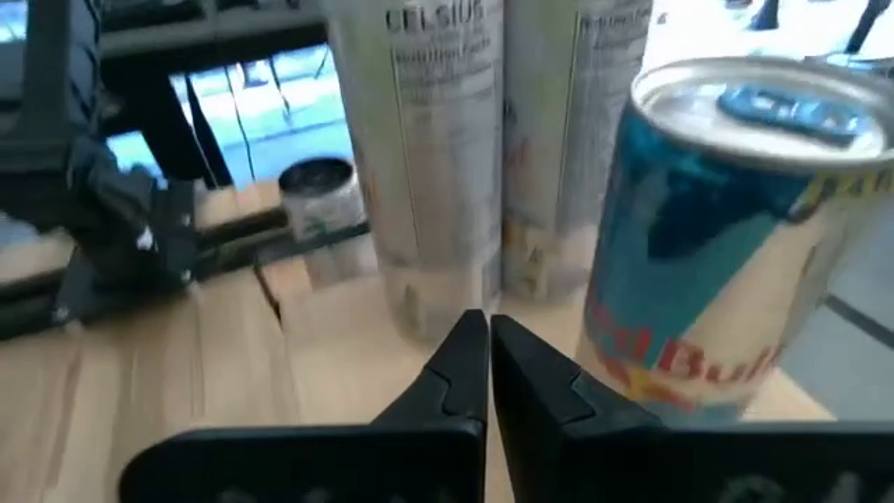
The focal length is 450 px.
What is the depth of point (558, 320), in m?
0.22
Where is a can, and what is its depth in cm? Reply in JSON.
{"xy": [416, 49], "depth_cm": 12.6}
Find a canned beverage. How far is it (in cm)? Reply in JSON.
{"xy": [749, 182], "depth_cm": 8.1}
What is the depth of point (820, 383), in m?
1.26
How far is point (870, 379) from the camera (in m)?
1.26
